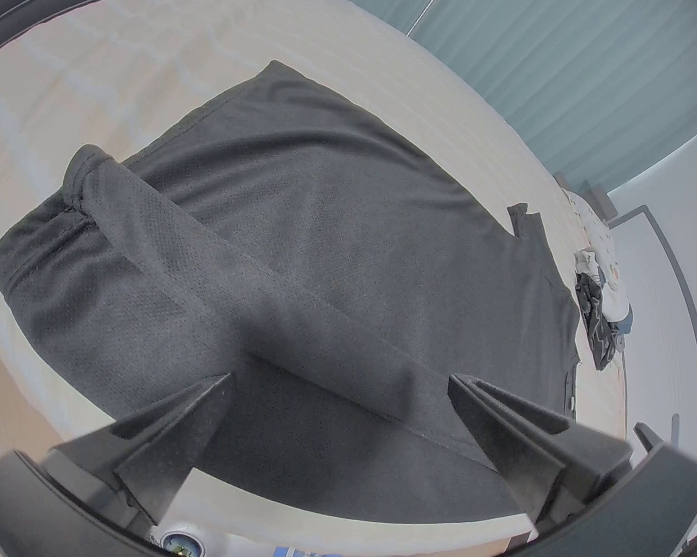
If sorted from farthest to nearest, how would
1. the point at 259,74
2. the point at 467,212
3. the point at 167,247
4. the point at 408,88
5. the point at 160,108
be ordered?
the point at 408,88, the point at 467,212, the point at 259,74, the point at 160,108, the point at 167,247

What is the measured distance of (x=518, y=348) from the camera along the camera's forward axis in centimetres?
21.8

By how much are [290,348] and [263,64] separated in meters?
0.287

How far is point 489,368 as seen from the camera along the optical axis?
0.604ft

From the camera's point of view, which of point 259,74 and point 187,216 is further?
point 259,74

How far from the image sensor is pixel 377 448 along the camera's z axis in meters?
0.113

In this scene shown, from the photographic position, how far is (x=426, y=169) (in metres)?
0.236

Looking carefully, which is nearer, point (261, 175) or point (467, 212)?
point (261, 175)

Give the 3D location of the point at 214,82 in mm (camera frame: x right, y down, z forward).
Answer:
(-119, -175, 150)

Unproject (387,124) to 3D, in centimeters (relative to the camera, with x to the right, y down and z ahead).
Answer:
(4.8, -18.3, 24.5)

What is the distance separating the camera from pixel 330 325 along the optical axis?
12.1 cm

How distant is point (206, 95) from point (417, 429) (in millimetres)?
292

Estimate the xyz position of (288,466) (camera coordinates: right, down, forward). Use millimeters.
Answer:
(-27, 88, 91)

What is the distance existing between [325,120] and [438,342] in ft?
0.684

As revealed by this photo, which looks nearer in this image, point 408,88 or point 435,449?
point 435,449

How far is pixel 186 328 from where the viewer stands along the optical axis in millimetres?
91

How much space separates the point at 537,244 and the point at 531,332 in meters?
0.195

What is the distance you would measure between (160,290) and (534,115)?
183.1 centimetres

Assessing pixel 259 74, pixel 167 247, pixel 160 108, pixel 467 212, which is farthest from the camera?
pixel 467 212

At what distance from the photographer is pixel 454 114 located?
41.4cm

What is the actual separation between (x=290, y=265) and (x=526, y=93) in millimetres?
1724

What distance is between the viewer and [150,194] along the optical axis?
9.5cm

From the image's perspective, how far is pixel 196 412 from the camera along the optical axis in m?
0.064
